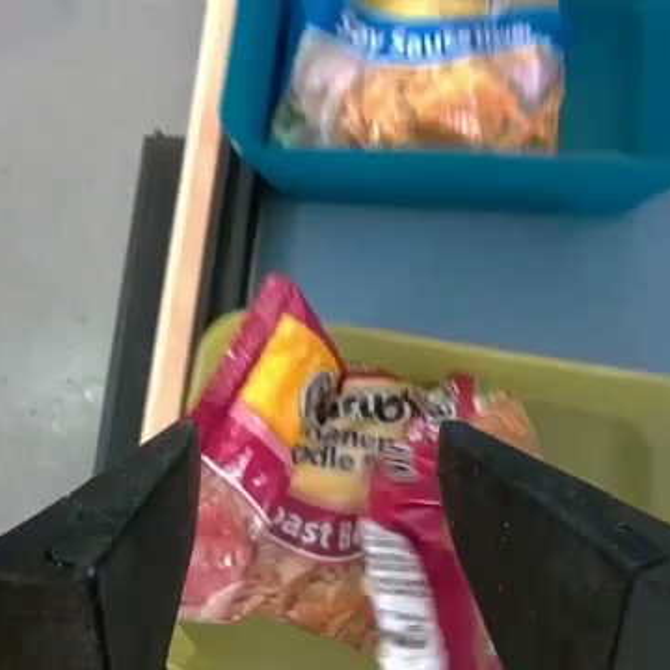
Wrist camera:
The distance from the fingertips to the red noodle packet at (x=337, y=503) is 4.1 inches.
